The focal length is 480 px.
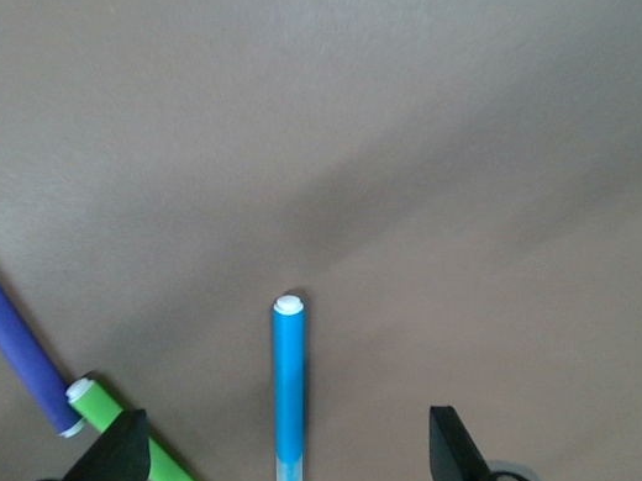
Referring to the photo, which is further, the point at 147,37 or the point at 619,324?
the point at 619,324

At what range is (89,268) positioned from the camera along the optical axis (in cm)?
23.4

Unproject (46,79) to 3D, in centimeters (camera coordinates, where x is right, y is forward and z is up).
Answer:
(-12.1, 20.9, 7.1)

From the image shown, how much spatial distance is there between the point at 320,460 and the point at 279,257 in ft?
0.414

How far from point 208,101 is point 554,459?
281mm

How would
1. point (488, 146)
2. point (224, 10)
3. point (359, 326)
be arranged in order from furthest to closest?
1. point (359, 326)
2. point (488, 146)
3. point (224, 10)

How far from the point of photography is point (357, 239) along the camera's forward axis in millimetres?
238

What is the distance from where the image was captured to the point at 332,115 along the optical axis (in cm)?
22.0

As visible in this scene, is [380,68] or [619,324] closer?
[380,68]

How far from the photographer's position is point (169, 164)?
22.2cm

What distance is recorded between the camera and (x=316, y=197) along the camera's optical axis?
9.08 inches

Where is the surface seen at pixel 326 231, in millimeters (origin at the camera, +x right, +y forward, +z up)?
(3, 235, 5)

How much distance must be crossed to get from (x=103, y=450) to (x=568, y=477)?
281 millimetres

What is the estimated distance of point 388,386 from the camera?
0.861ft

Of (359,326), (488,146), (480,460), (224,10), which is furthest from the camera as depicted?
(359,326)

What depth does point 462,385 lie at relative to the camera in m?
0.265

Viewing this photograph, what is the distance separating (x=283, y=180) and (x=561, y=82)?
0.138 m

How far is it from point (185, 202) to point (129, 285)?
5.2cm

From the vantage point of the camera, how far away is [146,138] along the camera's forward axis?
0.716ft

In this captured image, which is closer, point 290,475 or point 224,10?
point 224,10

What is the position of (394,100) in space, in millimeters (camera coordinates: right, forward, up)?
(34, 220, 64)

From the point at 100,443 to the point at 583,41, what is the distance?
0.813ft

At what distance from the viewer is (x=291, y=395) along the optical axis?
0.814ft
